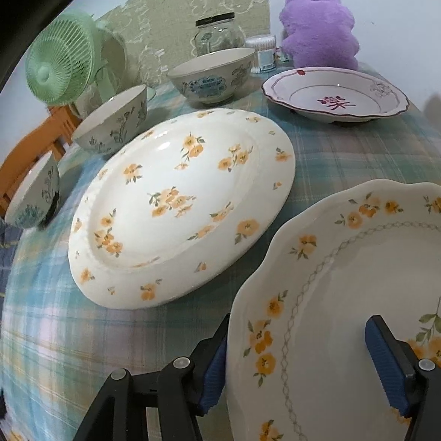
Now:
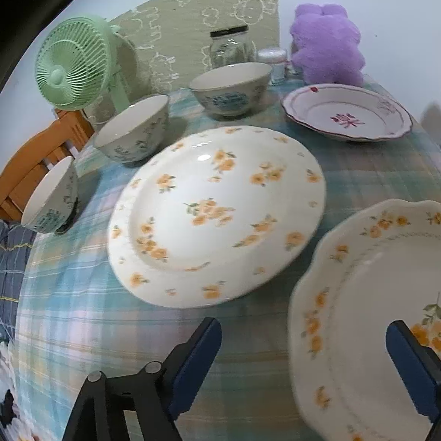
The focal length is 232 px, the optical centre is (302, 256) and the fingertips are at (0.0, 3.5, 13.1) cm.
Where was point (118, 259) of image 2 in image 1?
[74, 254]
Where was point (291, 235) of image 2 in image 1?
[243, 224]
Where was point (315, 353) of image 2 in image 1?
[266, 377]
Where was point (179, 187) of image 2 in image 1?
[145, 177]
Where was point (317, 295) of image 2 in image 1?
[269, 300]
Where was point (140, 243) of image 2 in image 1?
[97, 237]
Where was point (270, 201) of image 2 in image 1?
[233, 187]
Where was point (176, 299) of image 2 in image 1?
[114, 299]
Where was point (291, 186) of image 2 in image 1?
[256, 168]
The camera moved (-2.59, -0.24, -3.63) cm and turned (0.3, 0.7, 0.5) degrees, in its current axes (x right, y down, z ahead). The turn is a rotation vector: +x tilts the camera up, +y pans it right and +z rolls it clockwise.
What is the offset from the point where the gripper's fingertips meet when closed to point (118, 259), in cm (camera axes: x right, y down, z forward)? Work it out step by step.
Same point in image 1: (74, 254)
Lens distortion: too large to triangulate
Depth by eye ≈ 14.8 cm
Right of the camera ≈ -15.3 cm
Down from the camera ≈ 0.2 cm
Offset = (right, down, depth) - fingertips = (-15.3, 0.2, 14.8) - (0.0, 3.5, 13.1) = (-15.3, -3.3, 1.7) cm
Would closing now pinch that exact spot? no
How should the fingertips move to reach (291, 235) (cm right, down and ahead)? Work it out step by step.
Same point in image 1: (243, 224)
Lens distortion: small
With the camera's turn undone = (243, 224) rotated by (-0.3, -0.7, -0.5) degrees = (240, 226)
Shift in x = 240 - 291 = -51 px
Pixels from centre = 240 - 302 = -62 px
Depth = (focal length * move right - pixels from centre * move ahead) / shift = (232 * (-2.59) - (-62) * (-3.63)) / (-51) = (-600.88 - 225.06) / (-51) = -825.94 / (-51) = 16.2 cm
Right of the camera = (x - centre x) * depth / focal length = (291 - 302) * 16.2 / 232 = -0.8 cm
Down from the camera = (y - centre y) * depth / focal length = (235 - 256) * 16.2 / 232 = -1.5 cm
Offset = (right, down, depth) - fingertips = (-0.8, -1.5, 16.2) - (0.0, 3.5, 13.1) = (-0.8, -5.0, 3.1) cm
Would closing now pinch that exact spot? no
